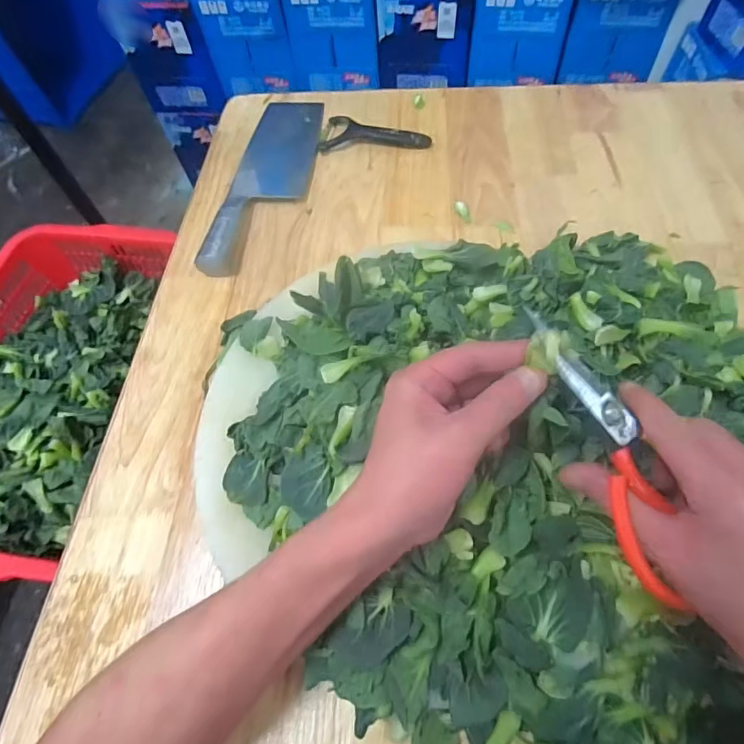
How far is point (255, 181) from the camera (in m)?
0.58
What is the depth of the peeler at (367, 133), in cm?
62.4
